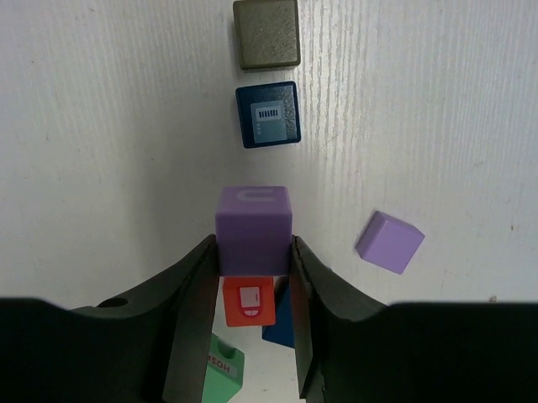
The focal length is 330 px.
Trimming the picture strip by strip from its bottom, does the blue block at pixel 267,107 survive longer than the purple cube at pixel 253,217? Yes
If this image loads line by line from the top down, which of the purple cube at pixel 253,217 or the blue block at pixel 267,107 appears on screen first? The blue block
